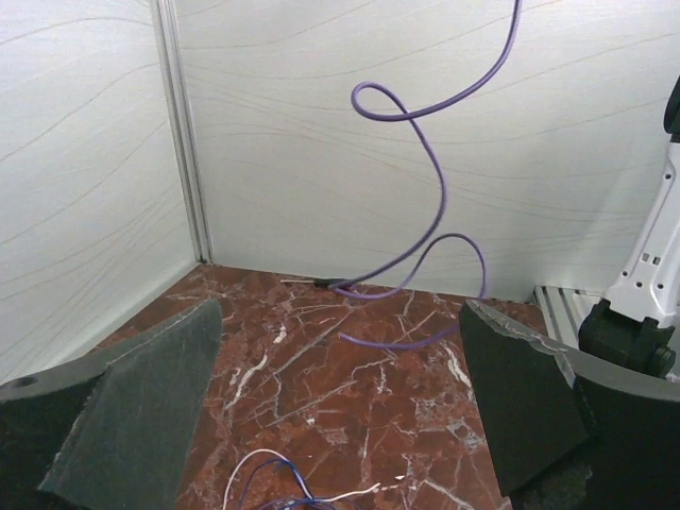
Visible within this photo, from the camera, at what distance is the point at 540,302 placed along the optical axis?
74.6 cm

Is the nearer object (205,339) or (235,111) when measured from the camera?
(205,339)

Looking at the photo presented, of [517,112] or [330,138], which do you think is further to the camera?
[330,138]

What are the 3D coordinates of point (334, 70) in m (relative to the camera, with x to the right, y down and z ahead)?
(-0.012, -0.326, 0.727)

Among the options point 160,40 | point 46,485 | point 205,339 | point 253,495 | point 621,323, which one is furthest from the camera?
point 160,40

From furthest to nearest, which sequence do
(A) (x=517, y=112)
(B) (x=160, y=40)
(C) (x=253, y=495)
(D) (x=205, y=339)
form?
1. (B) (x=160, y=40)
2. (A) (x=517, y=112)
3. (C) (x=253, y=495)
4. (D) (x=205, y=339)

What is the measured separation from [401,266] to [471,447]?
0.429 m

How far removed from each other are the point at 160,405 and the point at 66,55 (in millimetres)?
668

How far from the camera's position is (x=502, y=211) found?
0.751 m

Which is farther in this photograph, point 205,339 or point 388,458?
point 388,458

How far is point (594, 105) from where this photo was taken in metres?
0.641

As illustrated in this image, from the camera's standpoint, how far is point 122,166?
28.07 inches

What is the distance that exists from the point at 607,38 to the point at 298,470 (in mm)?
721

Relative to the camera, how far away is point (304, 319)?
0.716 metres

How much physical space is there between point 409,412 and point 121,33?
0.734 metres

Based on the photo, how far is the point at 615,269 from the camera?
2.437ft

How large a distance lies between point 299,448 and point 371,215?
471 millimetres

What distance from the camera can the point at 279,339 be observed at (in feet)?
2.192

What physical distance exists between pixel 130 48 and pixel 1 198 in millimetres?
335

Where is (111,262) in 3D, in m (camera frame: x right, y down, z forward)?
(-0.401, 0.011, 0.719)

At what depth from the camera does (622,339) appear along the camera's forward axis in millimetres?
453

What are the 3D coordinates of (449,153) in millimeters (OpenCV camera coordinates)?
(192, -182, 732)

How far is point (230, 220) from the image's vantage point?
0.922 meters
